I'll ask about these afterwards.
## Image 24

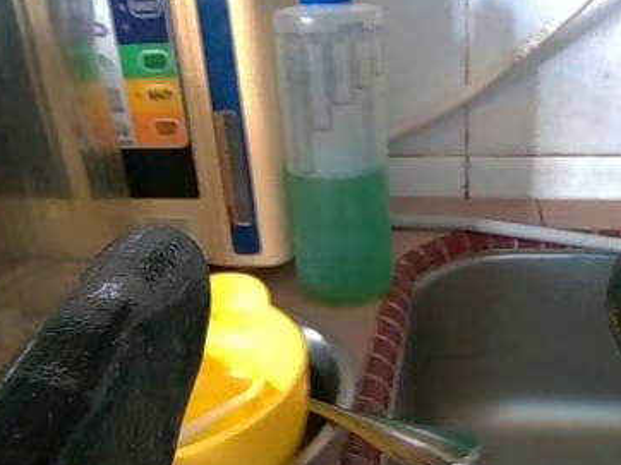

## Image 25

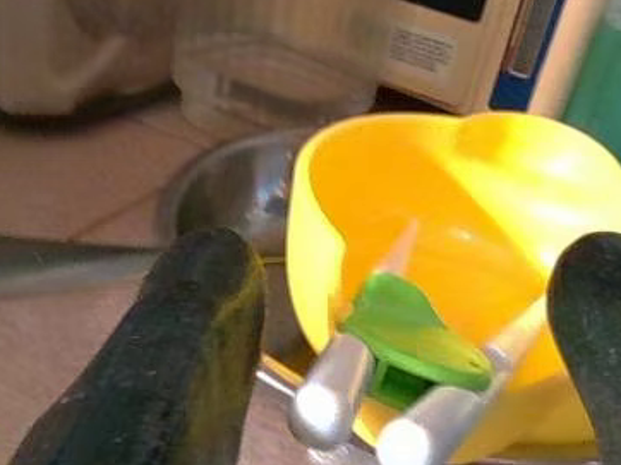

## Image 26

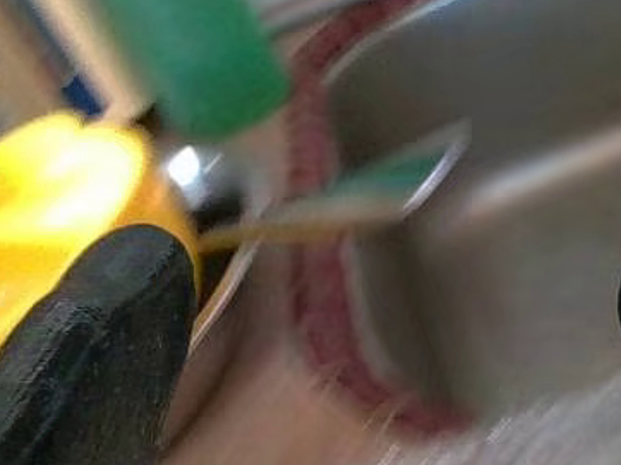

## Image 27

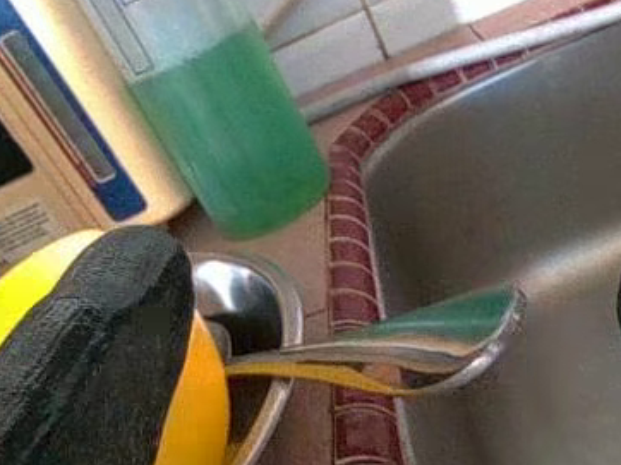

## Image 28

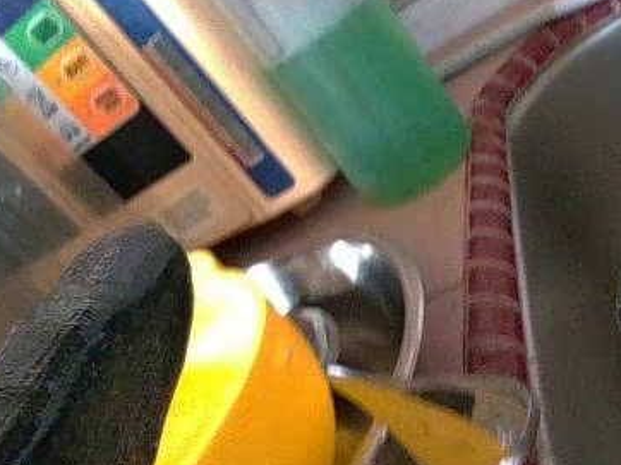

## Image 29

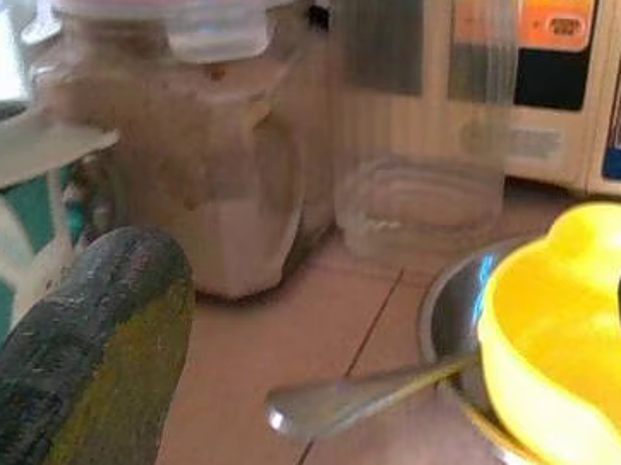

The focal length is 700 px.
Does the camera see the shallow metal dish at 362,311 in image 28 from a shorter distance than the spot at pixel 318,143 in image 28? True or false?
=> True
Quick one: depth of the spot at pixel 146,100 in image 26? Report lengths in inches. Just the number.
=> 12.6
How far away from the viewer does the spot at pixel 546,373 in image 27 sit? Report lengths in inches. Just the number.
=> 14.6
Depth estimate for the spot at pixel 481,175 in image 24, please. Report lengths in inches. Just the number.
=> 22.1
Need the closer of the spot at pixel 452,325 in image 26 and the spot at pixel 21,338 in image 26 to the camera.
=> spot at pixel 21,338 in image 26
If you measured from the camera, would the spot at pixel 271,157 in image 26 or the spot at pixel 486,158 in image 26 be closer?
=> spot at pixel 271,157 in image 26
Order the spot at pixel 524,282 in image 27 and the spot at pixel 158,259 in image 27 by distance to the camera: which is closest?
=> spot at pixel 158,259 in image 27
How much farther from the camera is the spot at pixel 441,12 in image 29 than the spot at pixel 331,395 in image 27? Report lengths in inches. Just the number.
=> 4.5
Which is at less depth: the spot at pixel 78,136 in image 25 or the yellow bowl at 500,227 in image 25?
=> yellow bowl at 500,227 in image 25
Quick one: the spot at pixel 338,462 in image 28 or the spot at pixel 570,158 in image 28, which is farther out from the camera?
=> spot at pixel 570,158 in image 28
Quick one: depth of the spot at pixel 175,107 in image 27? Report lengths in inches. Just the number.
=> 11.3
